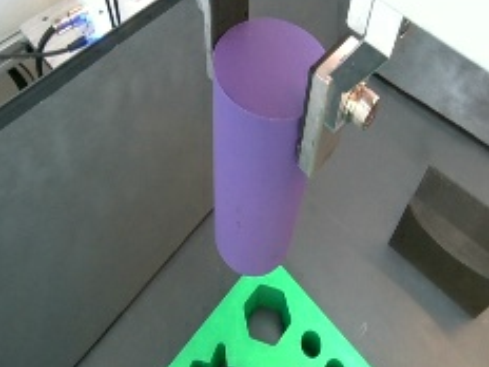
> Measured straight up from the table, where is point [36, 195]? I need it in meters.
It's 0.117 meters up.
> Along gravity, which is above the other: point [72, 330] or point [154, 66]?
Point [154, 66] is higher.
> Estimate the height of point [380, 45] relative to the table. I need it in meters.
Its height is 0.348 meters.
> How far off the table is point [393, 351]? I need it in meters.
It's 0.000 meters up.
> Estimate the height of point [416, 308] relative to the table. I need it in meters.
Its height is 0.000 meters.
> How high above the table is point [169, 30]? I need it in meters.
Its height is 0.153 meters.
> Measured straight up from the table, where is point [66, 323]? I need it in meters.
Its height is 0.034 meters.
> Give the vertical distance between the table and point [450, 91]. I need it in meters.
Its height is 0.034 meters.
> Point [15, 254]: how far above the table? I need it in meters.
It's 0.095 meters up.
